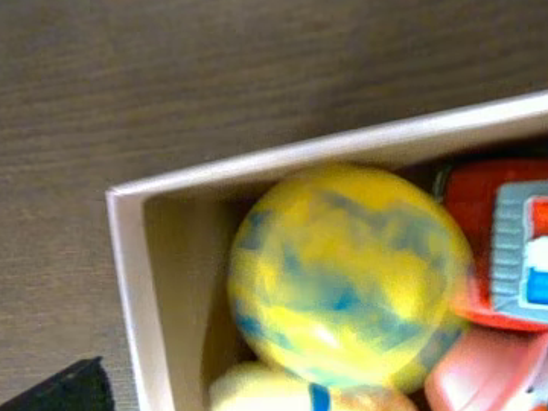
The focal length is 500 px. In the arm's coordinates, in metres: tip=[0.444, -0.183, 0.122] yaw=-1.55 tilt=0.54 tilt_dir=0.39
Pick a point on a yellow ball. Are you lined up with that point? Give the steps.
Yellow ball: at (352, 259)
Where the gripper would land: (363, 339)
Error right in the picture ≈ -0.004 m
Error up in the picture ≈ 0.022 m
Picture right, in the arm's axes = (cos(yaw), sin(yaw)) = (cos(-1.55), sin(-1.55)) = (0.021, -1.000)
Picture up, in the arm's axes = (-sin(yaw), cos(yaw)) = (1.000, 0.021)
Move = error right × picture right + error up × picture up = -0.004 × (0.021, -1.000) + 0.022 × (1.000, 0.021) = (0.022, 0.004) m
Target = tip + move = (0.444, -0.183) + (0.022, 0.004) = (0.466, -0.179) m
Length of the move = √(0.022² + 0.004²) = 0.022 m
Lined up (within 0.02 m)? 0.022 ≥ 0.02, so no
